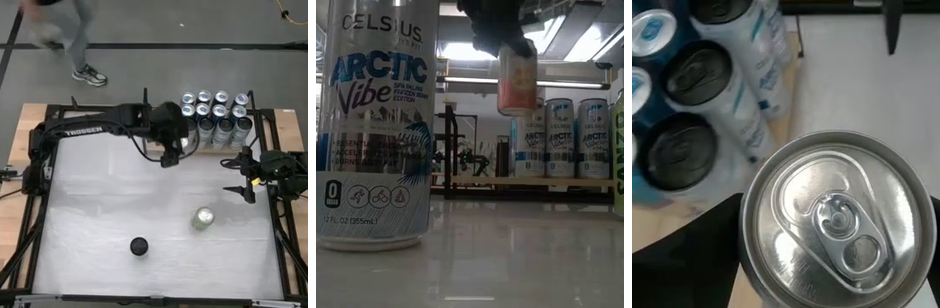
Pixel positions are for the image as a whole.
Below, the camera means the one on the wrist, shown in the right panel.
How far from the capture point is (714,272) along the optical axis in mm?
71

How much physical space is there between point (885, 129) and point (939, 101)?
85 mm

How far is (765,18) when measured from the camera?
0.234 meters

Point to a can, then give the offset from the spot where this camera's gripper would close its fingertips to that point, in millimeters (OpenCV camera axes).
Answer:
[838, 217], offset (2, -1, -26)

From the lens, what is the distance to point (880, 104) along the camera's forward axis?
37.8cm

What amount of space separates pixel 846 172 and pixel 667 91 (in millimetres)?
151

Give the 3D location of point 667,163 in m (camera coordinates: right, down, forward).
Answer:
(-0.072, 0.006, 0.171)

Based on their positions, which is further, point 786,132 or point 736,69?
point 786,132

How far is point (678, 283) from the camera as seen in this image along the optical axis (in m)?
0.055

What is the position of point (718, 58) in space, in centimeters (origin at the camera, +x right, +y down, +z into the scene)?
(-4.7, -6.6, 19.4)

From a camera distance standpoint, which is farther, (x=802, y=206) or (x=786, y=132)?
(x=786, y=132)

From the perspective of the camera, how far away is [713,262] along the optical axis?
7.1cm

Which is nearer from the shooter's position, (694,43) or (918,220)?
(918,220)

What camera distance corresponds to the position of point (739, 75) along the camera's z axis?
19.5 centimetres

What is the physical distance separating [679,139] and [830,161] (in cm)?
11.7

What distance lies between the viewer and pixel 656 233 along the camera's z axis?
12.38 inches

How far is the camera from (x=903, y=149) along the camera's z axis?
0.350 m

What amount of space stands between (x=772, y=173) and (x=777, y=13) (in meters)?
0.251
